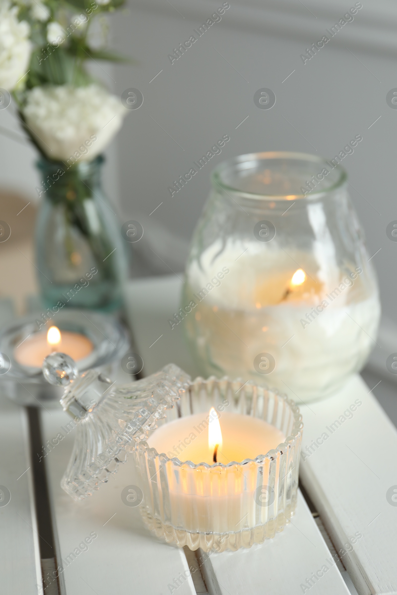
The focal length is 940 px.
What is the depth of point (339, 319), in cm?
50.9
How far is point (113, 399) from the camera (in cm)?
46.0
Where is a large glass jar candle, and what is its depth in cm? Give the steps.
Position in the image: (280, 277)
Opposite edges: (269, 154), (293, 397)
Apparent size = √((293 - 269)² + (397 - 154)²) = 244 px
Real size ≈ 13.4 cm
Distance from the camera = focal length × real size / apparent size = 940 × 13.4 / 244 = 51.6 cm
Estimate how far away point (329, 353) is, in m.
0.51
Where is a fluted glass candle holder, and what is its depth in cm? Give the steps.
Position in the image: (174, 479)
Opposite edges: (45, 373), (295, 502)
Apparent size = √((295 - 45)² + (502 - 373)²) = 281 px
Real size ≈ 13.2 cm
Distance from the camera = focal length × real size / apparent size = 940 × 13.2 / 281 = 44.2 cm
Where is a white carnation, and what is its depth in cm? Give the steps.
Position in the image: (73, 120)
Opposite edges: (25, 118), (121, 121)
Apparent size = √((121 - 25)² + (121 - 118)²) = 96 px
Real size ≈ 6.0 cm
Distance from the camera = focal length × real size / apparent size = 940 × 6.0 / 96 = 58.8 cm
